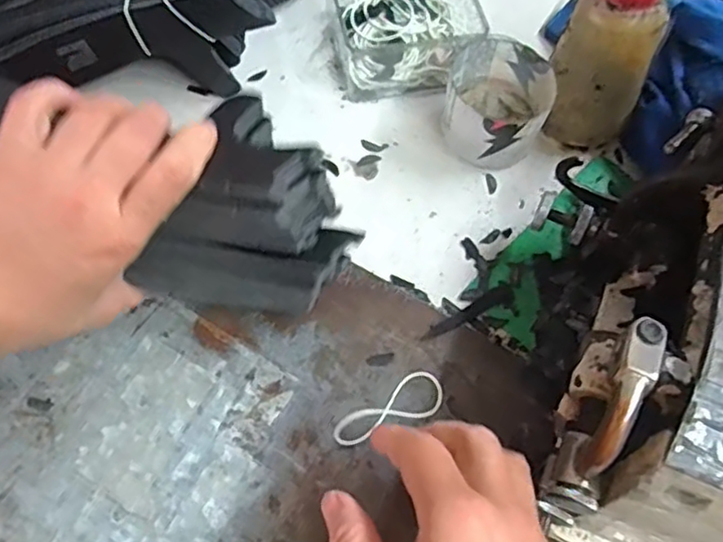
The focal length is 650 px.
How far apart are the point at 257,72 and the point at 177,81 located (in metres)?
0.06

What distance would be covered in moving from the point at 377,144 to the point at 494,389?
0.18 m

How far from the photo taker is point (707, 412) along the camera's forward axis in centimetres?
23.8

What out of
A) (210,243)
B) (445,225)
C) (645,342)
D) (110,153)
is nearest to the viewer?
(645,342)

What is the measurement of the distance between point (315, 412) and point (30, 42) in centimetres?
28.1

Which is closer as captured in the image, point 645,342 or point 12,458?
point 645,342

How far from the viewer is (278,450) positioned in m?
0.35

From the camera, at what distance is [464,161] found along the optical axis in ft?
1.44

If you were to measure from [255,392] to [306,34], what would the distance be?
10.83 inches

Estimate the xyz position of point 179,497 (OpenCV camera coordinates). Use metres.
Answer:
(-0.095, 0.118, 0.338)

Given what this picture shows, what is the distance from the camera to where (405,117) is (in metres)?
0.46

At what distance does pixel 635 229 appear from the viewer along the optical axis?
374 millimetres

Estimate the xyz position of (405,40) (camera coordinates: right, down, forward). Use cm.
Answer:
(3.2, -16.5, 46.4)

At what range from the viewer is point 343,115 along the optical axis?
0.46m

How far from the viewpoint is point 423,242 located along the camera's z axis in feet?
1.36

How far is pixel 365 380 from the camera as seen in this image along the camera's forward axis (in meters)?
0.37

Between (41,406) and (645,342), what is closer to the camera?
(645,342)

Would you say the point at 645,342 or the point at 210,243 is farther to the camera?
the point at 210,243

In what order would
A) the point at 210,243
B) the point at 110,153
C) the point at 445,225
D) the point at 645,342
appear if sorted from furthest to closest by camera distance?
the point at 445,225
the point at 210,243
the point at 110,153
the point at 645,342

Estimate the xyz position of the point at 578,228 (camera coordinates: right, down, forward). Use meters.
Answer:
(0.127, -0.025, 0.379)

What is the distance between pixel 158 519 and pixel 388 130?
0.931 ft

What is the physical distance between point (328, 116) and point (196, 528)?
27.7 centimetres

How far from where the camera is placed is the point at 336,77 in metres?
0.47
